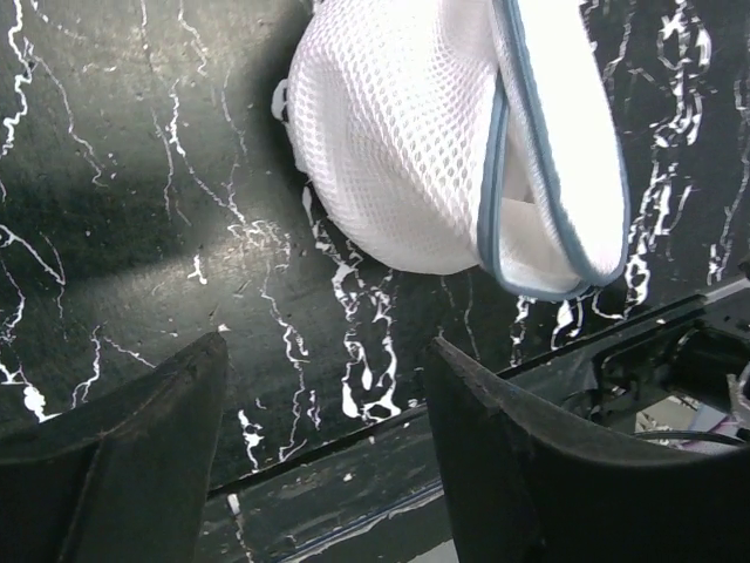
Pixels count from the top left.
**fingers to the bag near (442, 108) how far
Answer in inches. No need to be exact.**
approximately 3 in

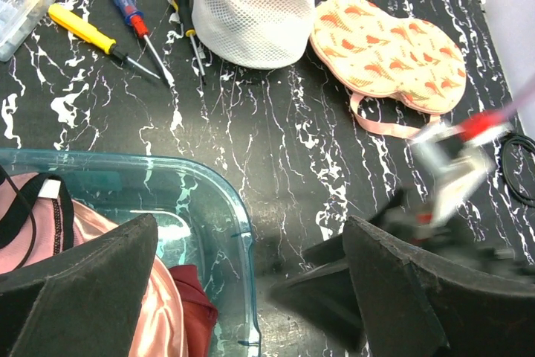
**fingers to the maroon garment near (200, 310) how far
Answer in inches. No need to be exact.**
approximately 9 in

